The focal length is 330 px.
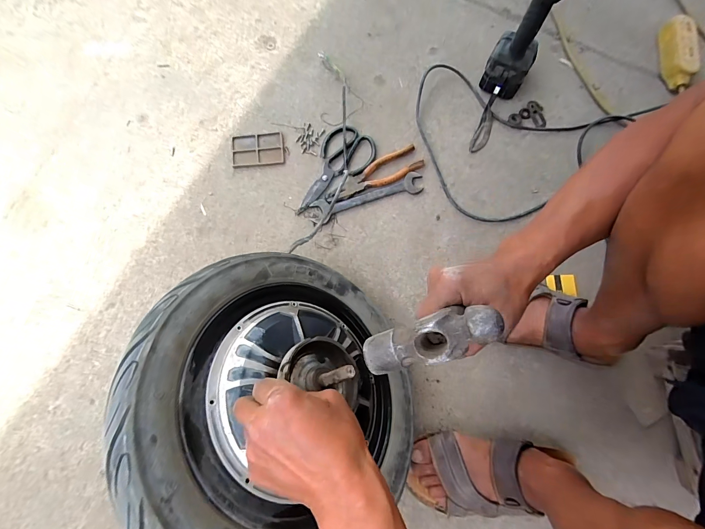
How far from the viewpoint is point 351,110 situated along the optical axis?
642 millimetres

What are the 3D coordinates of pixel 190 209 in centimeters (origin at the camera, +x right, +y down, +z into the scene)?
(-29.2, -9.9, 59.7)

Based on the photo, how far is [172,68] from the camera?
0.646 meters

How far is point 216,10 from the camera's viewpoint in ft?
2.196

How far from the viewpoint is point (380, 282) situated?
57.3cm

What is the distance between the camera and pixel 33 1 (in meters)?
0.675

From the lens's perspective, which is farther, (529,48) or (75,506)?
(529,48)

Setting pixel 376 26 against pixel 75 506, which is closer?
pixel 75 506

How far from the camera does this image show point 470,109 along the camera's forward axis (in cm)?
63.5

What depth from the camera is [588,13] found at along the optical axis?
0.639 meters

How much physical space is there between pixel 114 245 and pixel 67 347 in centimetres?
17.7

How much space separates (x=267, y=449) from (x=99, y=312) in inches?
18.27

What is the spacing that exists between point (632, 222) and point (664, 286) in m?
0.057

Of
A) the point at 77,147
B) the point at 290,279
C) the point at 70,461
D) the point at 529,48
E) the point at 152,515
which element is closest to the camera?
the point at 152,515

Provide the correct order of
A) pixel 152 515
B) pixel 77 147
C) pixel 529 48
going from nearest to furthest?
pixel 152 515
pixel 529 48
pixel 77 147

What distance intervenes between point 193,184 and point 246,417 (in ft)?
1.544

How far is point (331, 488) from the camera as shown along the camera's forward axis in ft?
0.799

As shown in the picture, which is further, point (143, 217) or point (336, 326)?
point (143, 217)

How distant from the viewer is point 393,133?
63.5 centimetres

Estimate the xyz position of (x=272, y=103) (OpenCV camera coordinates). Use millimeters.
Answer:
(-157, -315, 643)

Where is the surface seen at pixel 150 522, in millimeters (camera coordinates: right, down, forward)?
(-157, 200, 259)

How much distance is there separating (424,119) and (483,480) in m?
0.611

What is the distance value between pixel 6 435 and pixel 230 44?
764mm
